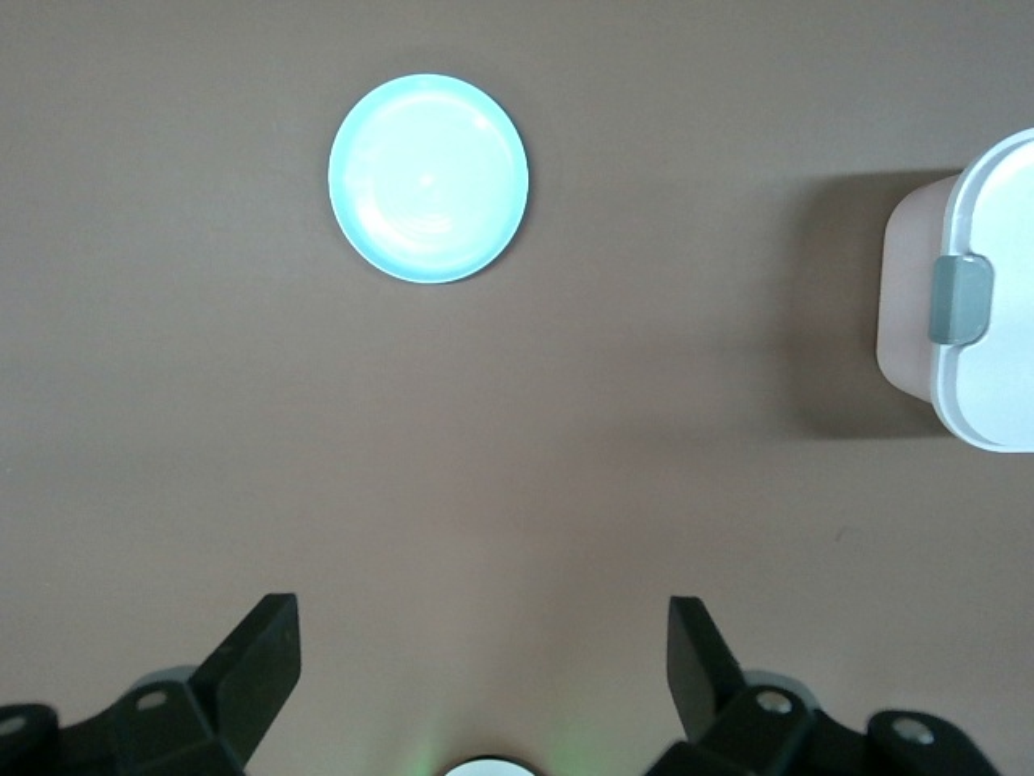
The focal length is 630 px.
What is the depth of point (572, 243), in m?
0.600
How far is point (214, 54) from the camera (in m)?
0.572
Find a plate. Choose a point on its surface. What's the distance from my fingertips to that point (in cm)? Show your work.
Where the fingertips would meet: at (482, 631), depth ≈ 16.4 cm
Plate: at (428, 160), depth ≈ 58.4 cm
Ahead = object depth - fingertip depth = 58.4 - 16.4 = 42.0 cm
Right of the fingertips ≈ -7.7 cm
Down from the fingertips ≈ -28.1 cm
Straight-line distance = √(ahead² + right² + down²) = √(42.0² + (-7.7)² + (-28.1)²) = 51.1 cm
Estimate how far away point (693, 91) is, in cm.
57.2
